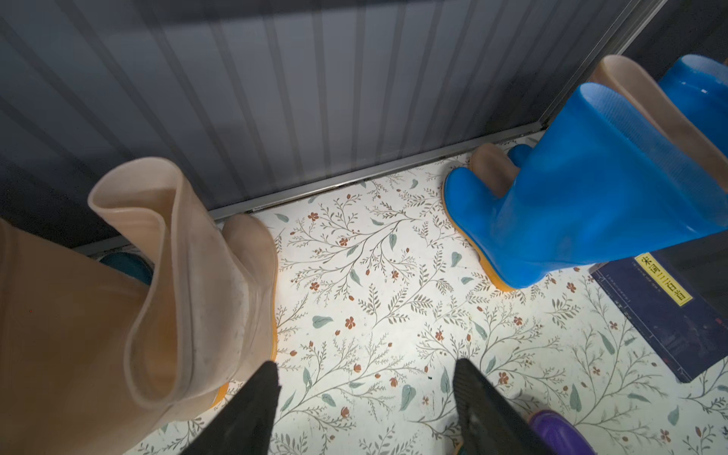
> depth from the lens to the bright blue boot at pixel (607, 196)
255 millimeters.
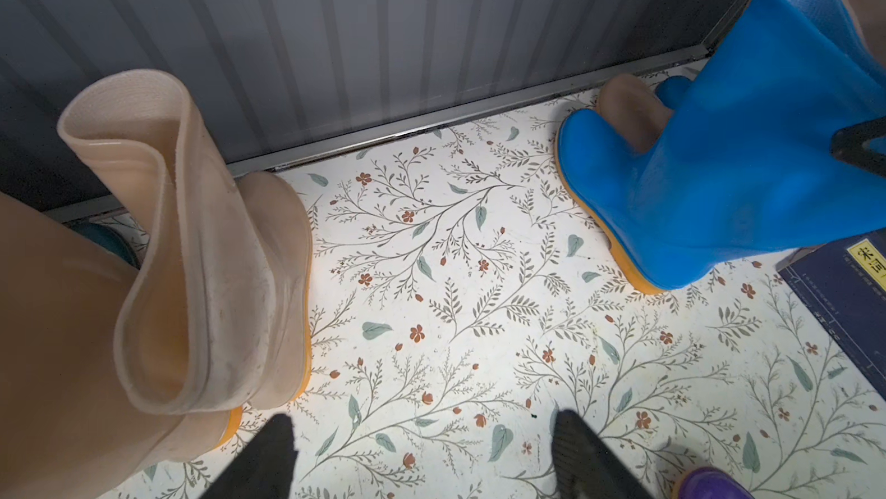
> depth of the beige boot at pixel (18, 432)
162 millimeters.
